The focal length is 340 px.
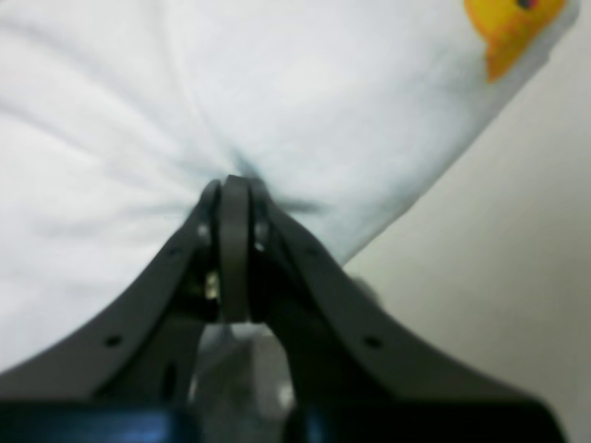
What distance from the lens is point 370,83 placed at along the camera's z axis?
120 mm

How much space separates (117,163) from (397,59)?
4.08 inches

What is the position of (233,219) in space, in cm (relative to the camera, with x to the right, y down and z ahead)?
(-1.7, 0.0, 9.1)

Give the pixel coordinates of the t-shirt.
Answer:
(53, 154)

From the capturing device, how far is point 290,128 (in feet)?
0.396

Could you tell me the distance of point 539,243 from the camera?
122mm

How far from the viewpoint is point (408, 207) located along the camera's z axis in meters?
0.123

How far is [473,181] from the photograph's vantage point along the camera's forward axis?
120 mm

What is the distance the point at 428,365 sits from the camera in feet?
0.178

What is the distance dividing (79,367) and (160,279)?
0.026 meters

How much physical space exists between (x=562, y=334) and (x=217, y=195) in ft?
0.415

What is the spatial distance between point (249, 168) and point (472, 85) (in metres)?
0.079

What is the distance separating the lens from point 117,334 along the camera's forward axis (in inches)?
2.18

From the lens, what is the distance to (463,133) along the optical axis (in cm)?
11.9

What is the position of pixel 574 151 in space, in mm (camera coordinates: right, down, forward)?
(91, -23, 120)
